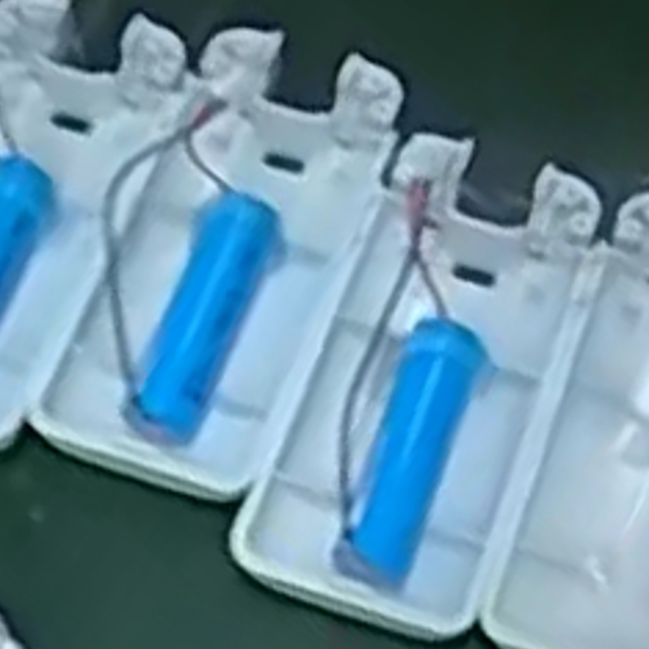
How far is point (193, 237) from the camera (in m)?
0.333
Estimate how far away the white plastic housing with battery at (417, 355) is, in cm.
32.9
